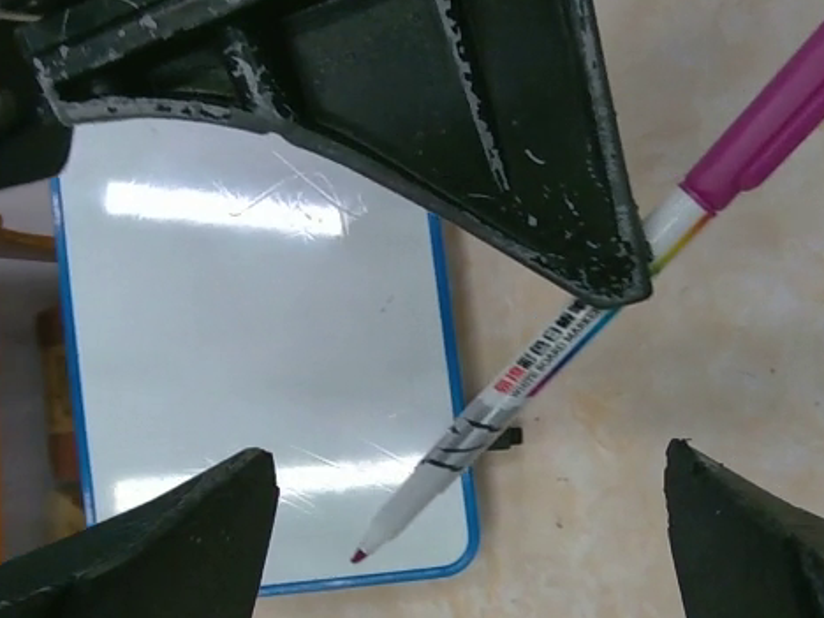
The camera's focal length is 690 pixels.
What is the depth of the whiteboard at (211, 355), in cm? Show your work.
Physical size ≈ 20.9 cm
Endpoints: (71, 371), (453, 330)
Size in pixels = √((453 - 71)² + (371 - 330)²) = 384 px
Depth = focal length · physical size / size in pixels = 690 · 20.9 / 384 = 37.6 cm
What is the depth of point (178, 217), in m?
0.371
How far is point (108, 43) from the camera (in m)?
0.120
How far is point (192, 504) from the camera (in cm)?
10.9
